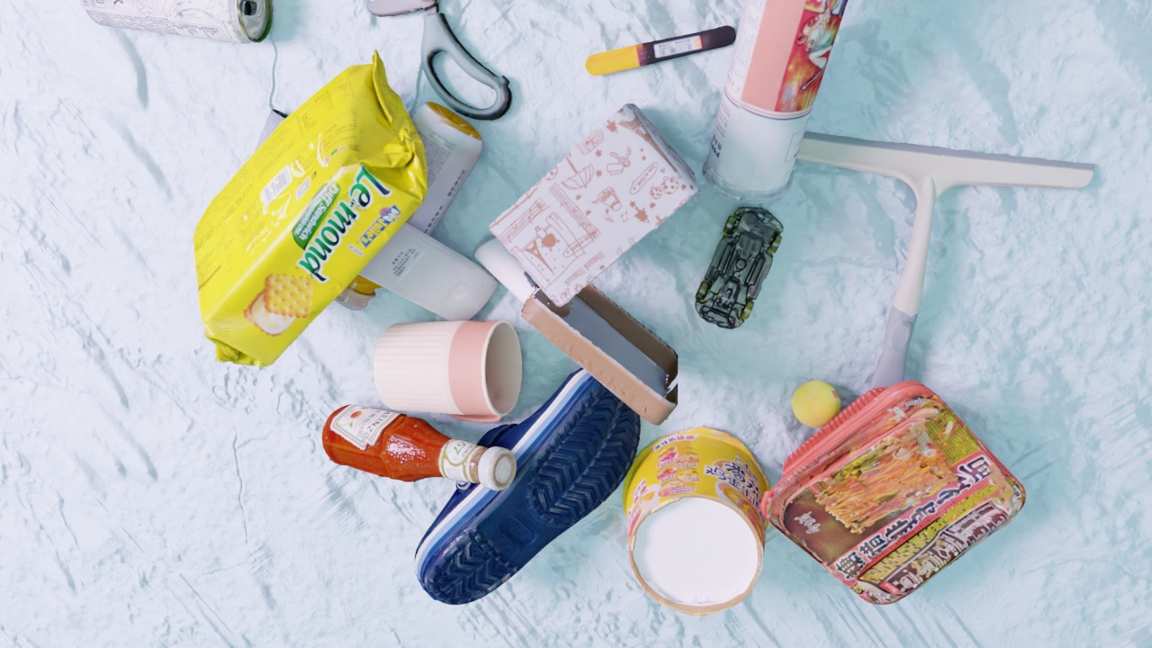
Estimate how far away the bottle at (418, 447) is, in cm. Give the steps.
Edge pixels: (322, 428), (515, 476)
True size across the line of sight ≈ 17.3 cm
Size in the image = √((515 - 322)² + (476 - 428)²) = 199 px
Focal length ≈ 830 px
Distance = focal length · true size / size in the image = 830 · 17.3 / 199 = 72.2 cm
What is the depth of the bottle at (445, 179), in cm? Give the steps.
Edge pixels: (443, 105), (360, 310)
True size across the line of sight ≈ 18.9 cm
Size in the image = √((443 - 360)² + (310 - 105)²) = 221 px
Distance = focal length · true size / size in the image = 830 · 18.9 / 221 = 71.0 cm
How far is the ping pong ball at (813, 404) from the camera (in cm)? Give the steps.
Edge pixels: (791, 403), (841, 403)
True size across the line of sight ≈ 4.3 cm
Size in the image = 841 - 791 = 50 px
Distance = focal length · true size / size in the image = 830 · 4.3 / 50 = 71.4 cm
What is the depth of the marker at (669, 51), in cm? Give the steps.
Edge pixels: (585, 68), (736, 33)
True size across the line of sight ≈ 12.6 cm
Size in the image = √((736 - 585)² + (68 - 33)²) = 155 px
Distance = focal length · true size / size in the image = 830 · 12.6 / 155 = 67.5 cm
